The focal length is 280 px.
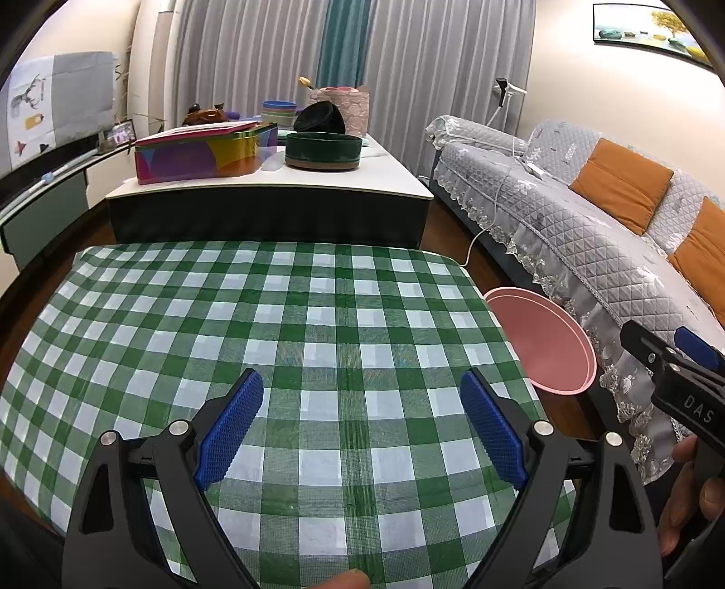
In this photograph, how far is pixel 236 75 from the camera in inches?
56.79

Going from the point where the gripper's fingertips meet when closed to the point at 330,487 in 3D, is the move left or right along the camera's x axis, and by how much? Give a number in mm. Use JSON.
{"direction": "left", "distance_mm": 24}

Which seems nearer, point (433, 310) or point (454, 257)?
point (433, 310)

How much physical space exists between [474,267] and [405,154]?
1.423 metres

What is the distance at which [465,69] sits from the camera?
157.5 cm

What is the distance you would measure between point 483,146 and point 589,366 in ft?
5.416

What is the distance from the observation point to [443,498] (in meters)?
0.168

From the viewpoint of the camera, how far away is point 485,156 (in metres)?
1.187

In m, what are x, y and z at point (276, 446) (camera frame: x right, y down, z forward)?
(-0.068, 0.119, 0.190)

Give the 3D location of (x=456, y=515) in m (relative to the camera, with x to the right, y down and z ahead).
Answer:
(0.072, 0.169, 0.156)

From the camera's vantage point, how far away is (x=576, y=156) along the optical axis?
112.6 centimetres

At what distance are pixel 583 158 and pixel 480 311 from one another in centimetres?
154.0

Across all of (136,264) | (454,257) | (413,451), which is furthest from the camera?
(454,257)

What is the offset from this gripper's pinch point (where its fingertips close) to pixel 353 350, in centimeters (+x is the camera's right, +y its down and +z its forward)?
(-1.0, 2.1, 14.9)

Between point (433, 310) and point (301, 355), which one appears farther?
point (433, 310)

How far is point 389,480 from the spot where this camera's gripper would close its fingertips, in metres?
0.119

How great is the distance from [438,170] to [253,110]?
56.74 inches

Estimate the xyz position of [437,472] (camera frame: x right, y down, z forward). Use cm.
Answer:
(6.0, 14.3, 18.6)

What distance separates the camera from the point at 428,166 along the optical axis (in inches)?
82.81

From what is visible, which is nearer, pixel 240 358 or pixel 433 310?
pixel 240 358

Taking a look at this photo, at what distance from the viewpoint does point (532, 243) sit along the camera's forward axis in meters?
0.798

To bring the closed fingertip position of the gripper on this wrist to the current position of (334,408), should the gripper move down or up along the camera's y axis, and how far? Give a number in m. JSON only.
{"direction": "down", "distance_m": 0.062}

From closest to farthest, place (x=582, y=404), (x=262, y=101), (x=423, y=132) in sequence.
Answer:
(x=582, y=404)
(x=262, y=101)
(x=423, y=132)

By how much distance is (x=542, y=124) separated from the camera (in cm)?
137.7

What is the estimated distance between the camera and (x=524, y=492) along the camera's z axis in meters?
0.045

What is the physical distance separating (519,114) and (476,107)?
0.411 meters

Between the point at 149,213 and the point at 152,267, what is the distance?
0.109m
